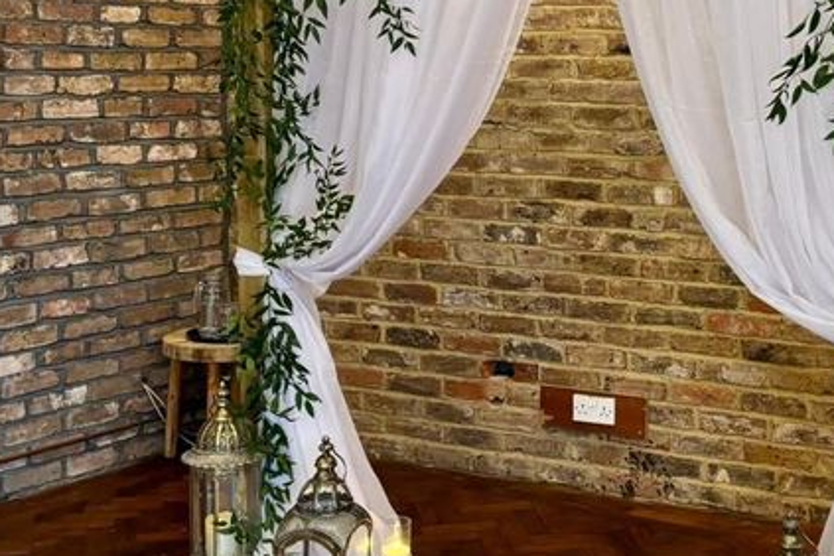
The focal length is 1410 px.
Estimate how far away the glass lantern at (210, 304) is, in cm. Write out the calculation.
Edges: (215, 268), (215, 342)
True size ≈ 23.7 cm
Apparent size = 342 − 268 = 74 px
Depth = focal length × true size / apparent size = 1410 × 23.7 / 74 = 451.6 cm
